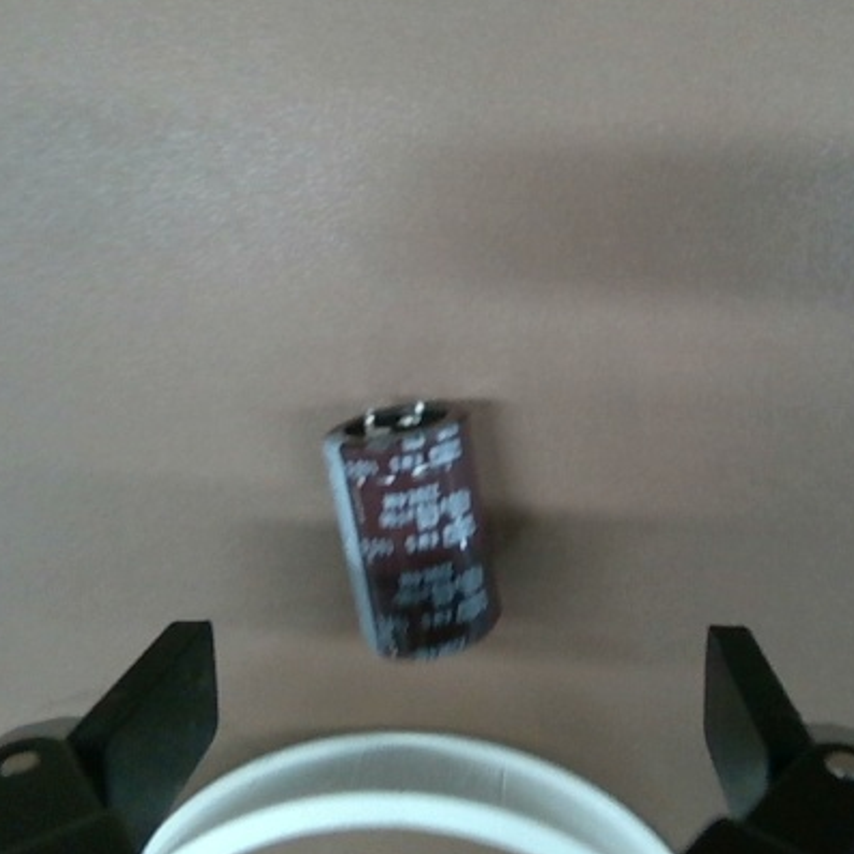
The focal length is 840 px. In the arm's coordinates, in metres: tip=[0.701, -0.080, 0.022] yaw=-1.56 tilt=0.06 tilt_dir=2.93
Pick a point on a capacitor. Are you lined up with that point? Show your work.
Capacitor: pixel (414, 532)
Where the gripper would land: (461, 662)
Error right in the picture ≈ -0.009 m
Error up in the picture ≈ 0.028 m
Picture right, in the arm's axes = (cos(yaw), sin(yaw)) = (cos(-1.56), sin(-1.56)) = (0.011, -1.000)
Picture up, in the arm's axes = (-sin(yaw), cos(yaw)) = (1.000, 0.011)
Move = error right · picture right + error up · picture up = -0.009 · (0.011, -1.000) + 0.028 · (1.000, 0.011) = (0.028, 0.009) m
New position = tip + move = (0.701, -0.080) + (0.028, 0.009) = (0.729, -0.071) m
Distance to move = √(0.028² + 0.009²) = 0.029 m
Lined up (within 0.02 m)? 0.029 ≥ 0.02, so no
